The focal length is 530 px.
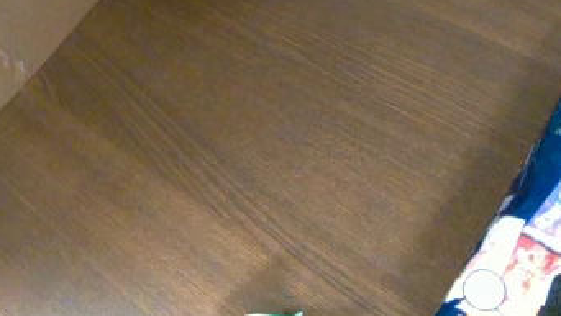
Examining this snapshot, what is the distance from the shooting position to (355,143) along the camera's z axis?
1.583 feet

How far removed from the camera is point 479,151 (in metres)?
0.453

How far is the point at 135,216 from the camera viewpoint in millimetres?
505

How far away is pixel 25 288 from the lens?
0.503 meters

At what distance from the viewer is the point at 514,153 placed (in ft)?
1.463

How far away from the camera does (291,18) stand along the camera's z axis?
1.816ft

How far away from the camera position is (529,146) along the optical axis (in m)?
0.445

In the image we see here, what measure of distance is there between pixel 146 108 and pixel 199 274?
18.4 cm

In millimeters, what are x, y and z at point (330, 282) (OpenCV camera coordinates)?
(41, 101, 442)

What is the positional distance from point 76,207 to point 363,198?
0.278 m

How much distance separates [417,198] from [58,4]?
441 mm

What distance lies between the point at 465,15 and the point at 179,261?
354 millimetres

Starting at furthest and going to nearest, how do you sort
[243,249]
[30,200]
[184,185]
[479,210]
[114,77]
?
1. [114,77]
2. [30,200]
3. [184,185]
4. [243,249]
5. [479,210]

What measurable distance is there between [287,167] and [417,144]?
0.117m

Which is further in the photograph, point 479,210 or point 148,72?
point 148,72

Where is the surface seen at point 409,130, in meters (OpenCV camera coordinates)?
(0.115, -0.025, 0.475)

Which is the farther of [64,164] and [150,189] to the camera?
[64,164]

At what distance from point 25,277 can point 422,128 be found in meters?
0.392

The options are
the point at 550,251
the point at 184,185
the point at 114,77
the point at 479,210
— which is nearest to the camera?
the point at 550,251

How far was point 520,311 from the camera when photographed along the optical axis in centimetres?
8.9

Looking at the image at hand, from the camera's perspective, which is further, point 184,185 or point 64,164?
point 64,164

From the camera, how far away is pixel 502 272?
359mm

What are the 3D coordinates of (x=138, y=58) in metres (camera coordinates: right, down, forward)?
(-0.156, -0.110, 0.580)
